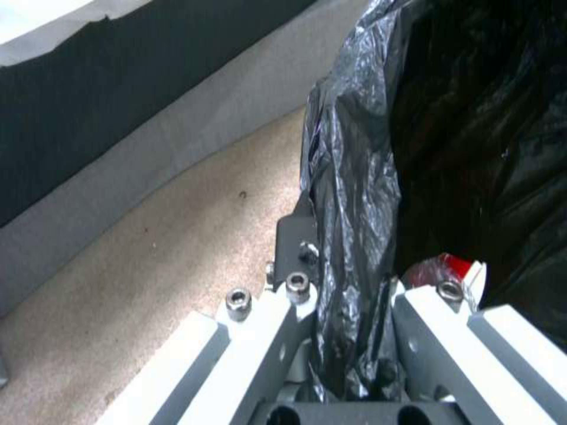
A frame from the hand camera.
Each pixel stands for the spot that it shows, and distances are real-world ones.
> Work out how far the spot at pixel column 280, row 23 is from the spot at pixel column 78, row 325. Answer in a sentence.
The estimated distance from the spot at pixel column 78, row 325 to the spot at pixel column 280, row 23 is 56.5 cm.
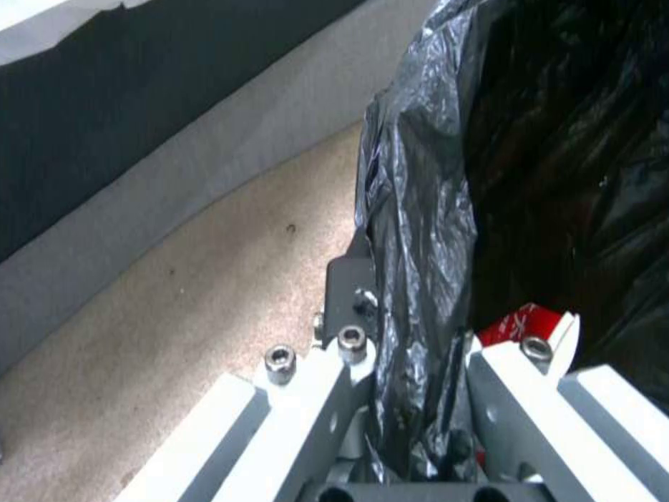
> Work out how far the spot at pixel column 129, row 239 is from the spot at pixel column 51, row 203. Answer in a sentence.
The estimated distance from the spot at pixel column 51, row 203 to the spot at pixel column 129, row 239 is 19.6 cm.
